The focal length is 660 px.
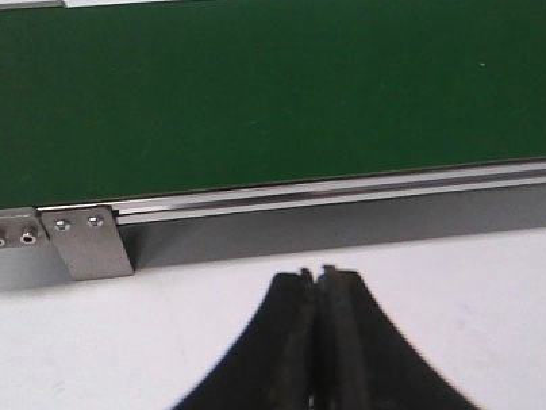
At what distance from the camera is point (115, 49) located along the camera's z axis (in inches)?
15.47

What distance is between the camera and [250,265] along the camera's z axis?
0.388 m

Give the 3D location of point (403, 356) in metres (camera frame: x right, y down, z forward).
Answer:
(0.017, 0.020, 0.088)

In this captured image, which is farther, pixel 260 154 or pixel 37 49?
pixel 37 49

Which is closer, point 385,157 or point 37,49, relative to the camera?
point 385,157

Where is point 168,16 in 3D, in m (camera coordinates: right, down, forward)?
(-0.064, -0.116, 0.407)

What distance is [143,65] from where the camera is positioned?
38.4cm

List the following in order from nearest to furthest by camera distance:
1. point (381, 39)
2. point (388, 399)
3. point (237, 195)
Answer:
1. point (388, 399)
2. point (237, 195)
3. point (381, 39)

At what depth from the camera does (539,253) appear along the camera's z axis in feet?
1.268

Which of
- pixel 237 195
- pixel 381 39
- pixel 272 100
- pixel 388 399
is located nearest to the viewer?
pixel 388 399

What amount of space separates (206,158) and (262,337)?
254 mm

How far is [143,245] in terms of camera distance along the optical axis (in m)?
0.397

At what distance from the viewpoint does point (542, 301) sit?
370 mm

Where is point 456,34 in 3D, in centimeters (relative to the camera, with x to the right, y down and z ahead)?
(11.1, -10.3, 39.1)

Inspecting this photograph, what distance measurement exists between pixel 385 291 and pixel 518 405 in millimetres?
89

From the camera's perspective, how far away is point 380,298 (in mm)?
375

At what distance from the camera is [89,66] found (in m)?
0.385

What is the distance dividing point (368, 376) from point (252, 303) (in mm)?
296

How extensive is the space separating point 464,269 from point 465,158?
0.077 metres

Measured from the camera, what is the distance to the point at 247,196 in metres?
0.338

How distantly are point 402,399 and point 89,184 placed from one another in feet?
0.930

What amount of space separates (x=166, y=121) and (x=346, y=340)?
28.3 cm

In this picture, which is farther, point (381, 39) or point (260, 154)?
point (381, 39)
